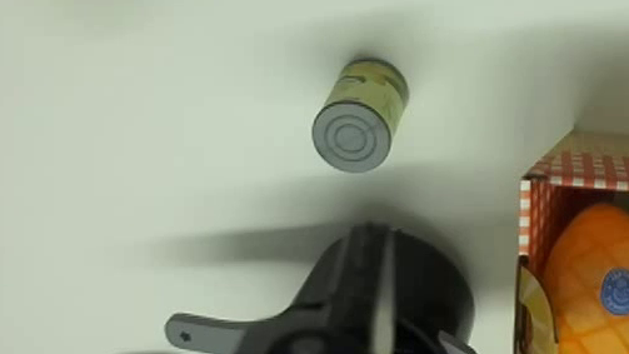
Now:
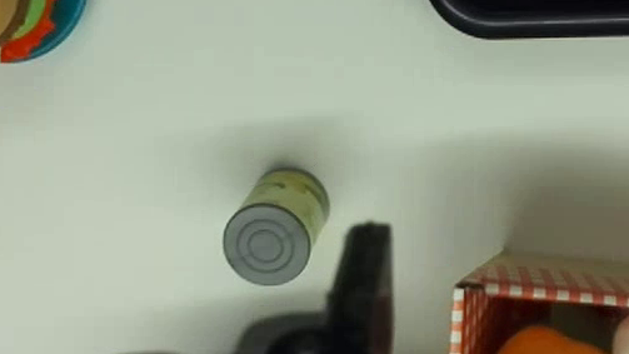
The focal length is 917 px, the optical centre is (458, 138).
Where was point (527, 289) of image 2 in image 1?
[588, 180]
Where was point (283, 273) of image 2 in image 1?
[367, 161]
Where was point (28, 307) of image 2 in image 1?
[147, 184]
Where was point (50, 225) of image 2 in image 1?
[159, 114]
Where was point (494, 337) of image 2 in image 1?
[562, 214]
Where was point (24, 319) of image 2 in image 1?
[145, 195]
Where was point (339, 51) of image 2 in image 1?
out of view
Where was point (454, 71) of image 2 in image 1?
out of view
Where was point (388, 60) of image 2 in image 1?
out of view
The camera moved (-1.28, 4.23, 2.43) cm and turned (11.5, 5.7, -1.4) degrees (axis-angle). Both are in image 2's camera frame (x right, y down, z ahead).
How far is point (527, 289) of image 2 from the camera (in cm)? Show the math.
In image 1: (588, 180)
Lens distortion: small
Corrected for the turn = (588, 180) rotated by (-11.5, -5.7, 1.4) degrees = (495, 370)
Disparity in y = 370 - 289 = 81 px
Pixels from centre = 370 - 138 = 232 px
Depth = (focal length * move down - pixels from centre * move ahead) / disparity = (917 * 4.23 - 232 * 2.43) / 81 = (3878.91 - 563.76) / 81 = 3315.15 / 81 = 40.9 cm
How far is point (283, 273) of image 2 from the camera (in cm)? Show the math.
In image 1: (367, 161)
Lens distortion: small
Corrected for the turn = (367, 161) rotated by (-11.5, -5.7, 1.4) degrees = (267, 347)
Disparity in y = 347 - 273 = 74 px
Pixels from centre = 347 - 138 = 209 px
Depth = (focal length * move down - pixels from centre * move ahead) / disparity = (917 * 4.23 - 209 * 2.43) / 74 = (3878.91 - 507.87) / 74 = 3371.04 / 74 = 45.6 cm
